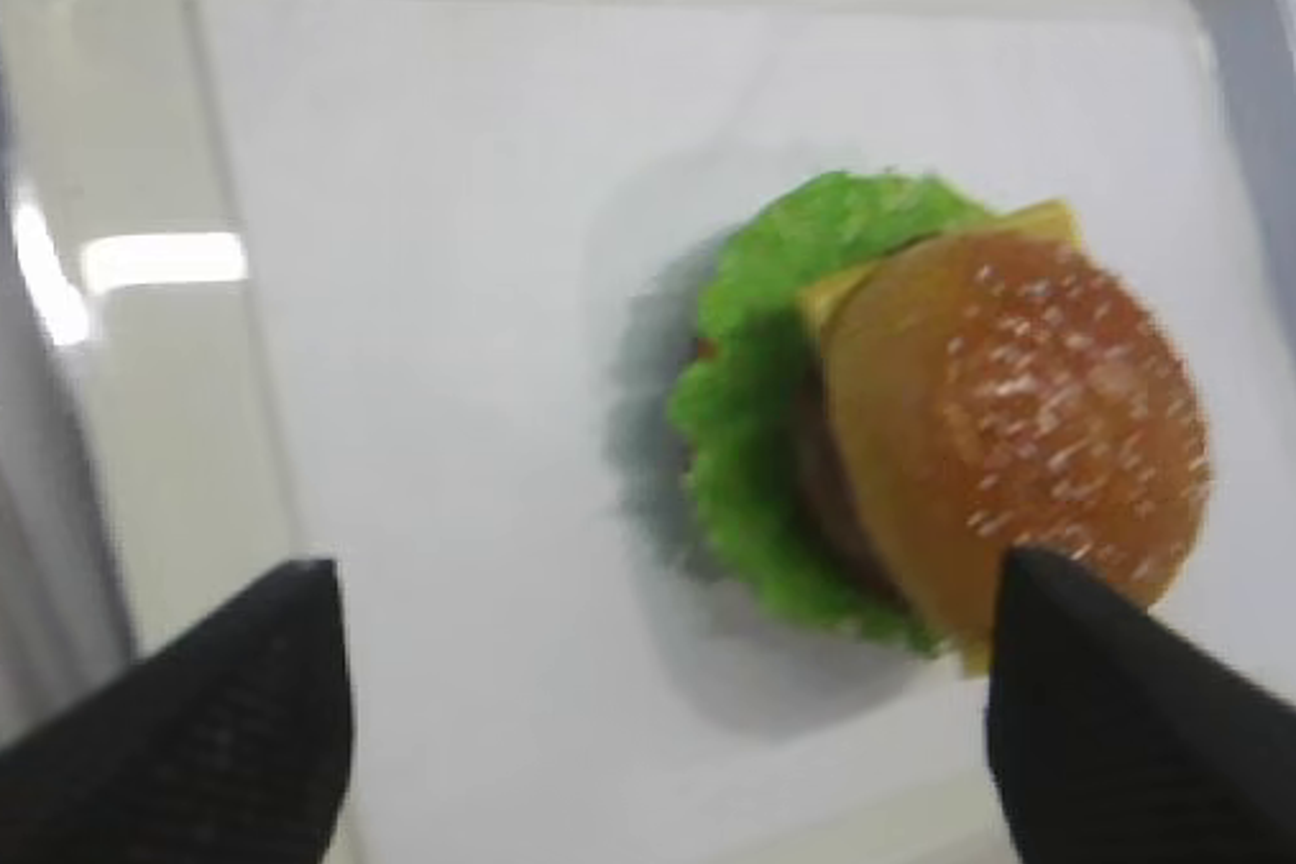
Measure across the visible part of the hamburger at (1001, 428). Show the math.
Real size: about 11.1 cm
Edge pixels: (688, 366), (1207, 470)
Apparent size = sqrt((1207 - 688)^2 + (470 - 366)^2) = 529 px
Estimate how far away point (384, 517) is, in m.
0.256
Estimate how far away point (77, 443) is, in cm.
21.8
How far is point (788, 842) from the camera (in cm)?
28.9
